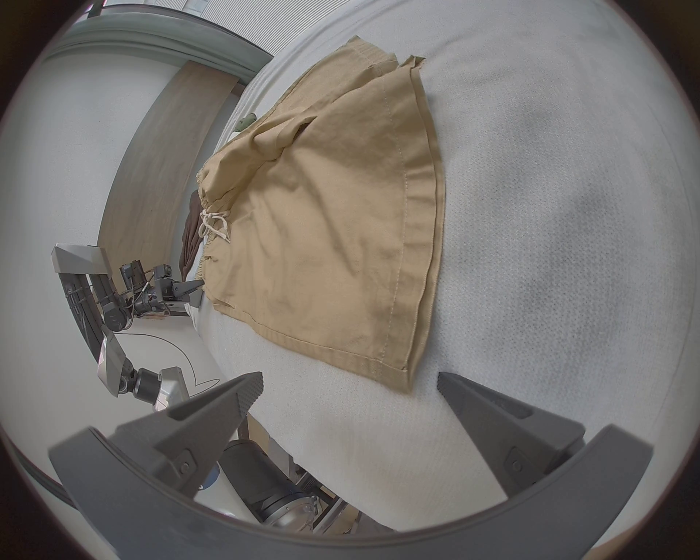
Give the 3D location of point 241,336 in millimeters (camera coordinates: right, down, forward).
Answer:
(-158, 82, 250)

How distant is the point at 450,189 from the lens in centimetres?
9.2

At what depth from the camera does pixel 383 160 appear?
108 millimetres

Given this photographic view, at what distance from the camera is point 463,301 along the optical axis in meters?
0.085

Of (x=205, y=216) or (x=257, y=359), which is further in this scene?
(x=205, y=216)

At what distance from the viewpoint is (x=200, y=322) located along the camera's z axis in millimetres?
467

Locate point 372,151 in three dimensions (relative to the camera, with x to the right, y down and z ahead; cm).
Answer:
(1.5, -8.6, 11.0)

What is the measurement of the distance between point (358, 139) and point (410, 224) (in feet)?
0.233

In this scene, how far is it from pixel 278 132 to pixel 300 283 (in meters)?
0.157

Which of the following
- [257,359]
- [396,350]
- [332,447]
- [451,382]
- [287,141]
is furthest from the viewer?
[257,359]

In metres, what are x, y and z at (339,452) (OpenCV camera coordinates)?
(-0.007, 0.142, 0.122)

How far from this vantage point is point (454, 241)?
90mm

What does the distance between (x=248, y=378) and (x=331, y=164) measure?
0.154 m

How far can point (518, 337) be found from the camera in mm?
66

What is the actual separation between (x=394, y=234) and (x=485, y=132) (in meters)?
0.085

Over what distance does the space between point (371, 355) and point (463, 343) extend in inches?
2.03

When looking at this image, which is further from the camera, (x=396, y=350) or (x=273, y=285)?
(x=273, y=285)

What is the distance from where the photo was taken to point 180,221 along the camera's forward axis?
0.719 meters

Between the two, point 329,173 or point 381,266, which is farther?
point 329,173

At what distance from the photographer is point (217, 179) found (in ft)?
0.833

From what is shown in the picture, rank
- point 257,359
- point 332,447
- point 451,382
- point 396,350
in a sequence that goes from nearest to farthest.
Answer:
point 451,382
point 396,350
point 332,447
point 257,359

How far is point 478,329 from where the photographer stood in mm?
79

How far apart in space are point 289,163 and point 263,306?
0.522ft
